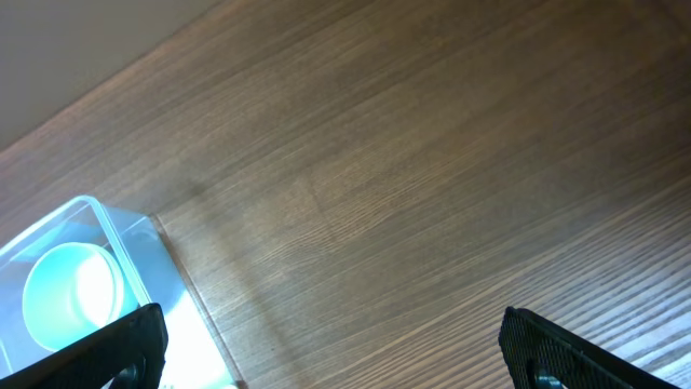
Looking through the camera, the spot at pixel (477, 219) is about 39.1 centimetres away.
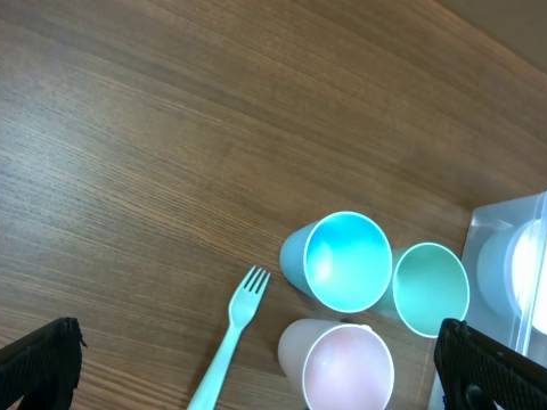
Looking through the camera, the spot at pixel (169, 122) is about 33.6 centimetres away.
